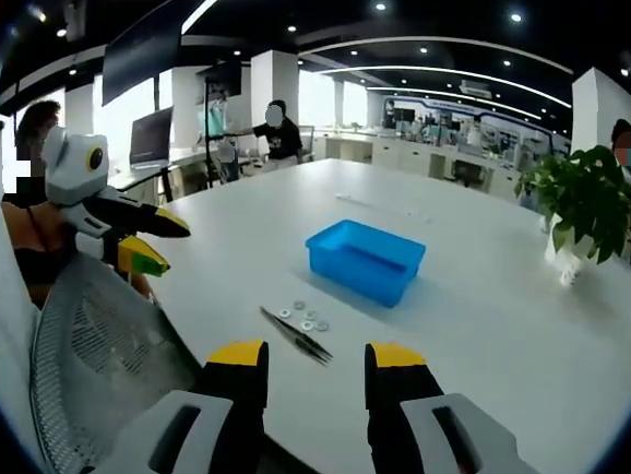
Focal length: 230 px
What's the camera's distance to the point at (212, 98)?
[A] 1.653 m
[B] 1.091 m
A
How far is the point at (357, 277) from me, looking through this camera?
[A] 0.326 m
[B] 0.628 m
A
How far does the point at (214, 322) lie from the point of view of this shot?
[A] 0.456 m
[B] 0.167 m
[C] 0.276 m
C
the camera and the point at (256, 214) more than 1 m apart?
[A] No
[B] Yes
A
What is the distance between the point at (212, 98) and the point at (357, 277), measured point to point?
[A] 0.975 m
[B] 2.099 m
[C] 4.520 m
[D] 0.453 m
B
the camera and the point at (153, 392) more than 0.3 m apart?
[A] No
[B] Yes
A
So how far away from us is the point at (162, 329) in this picture?
[A] 0.165 m
[B] 0.262 m
B
Distance between the point at (248, 110) and the point at (214, 322) please
[A] 1.617 m
[B] 2.725 m
[C] 4.594 m
[D] 0.959 m
C
